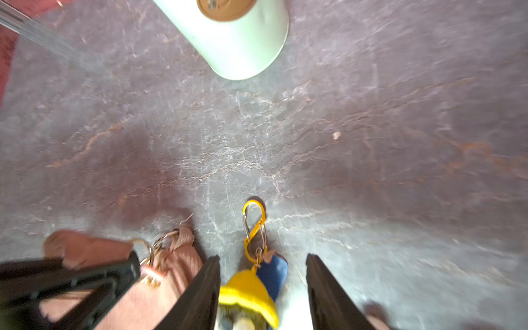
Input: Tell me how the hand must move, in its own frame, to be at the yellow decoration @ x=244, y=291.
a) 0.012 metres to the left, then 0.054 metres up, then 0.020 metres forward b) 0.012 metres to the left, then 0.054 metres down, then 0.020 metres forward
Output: b
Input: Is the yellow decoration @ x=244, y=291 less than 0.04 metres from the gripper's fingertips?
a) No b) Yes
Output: a
